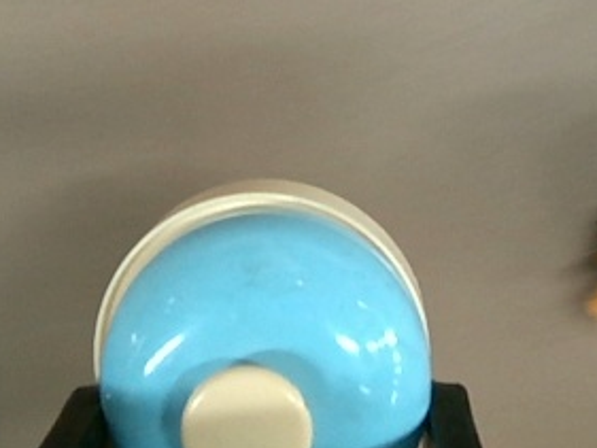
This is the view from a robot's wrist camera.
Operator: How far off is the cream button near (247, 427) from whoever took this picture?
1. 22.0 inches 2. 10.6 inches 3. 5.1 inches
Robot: 3
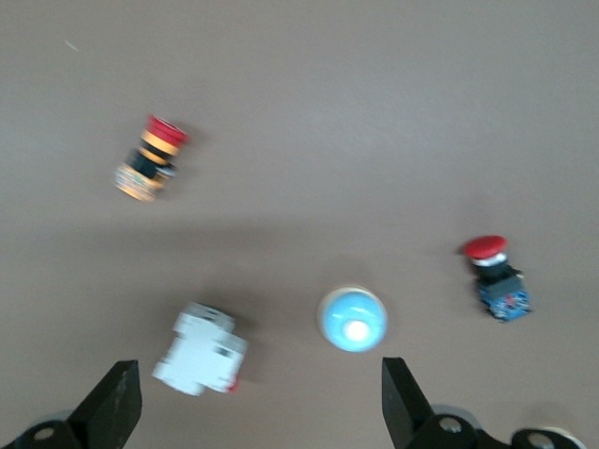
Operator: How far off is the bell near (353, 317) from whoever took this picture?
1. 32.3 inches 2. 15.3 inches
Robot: 2
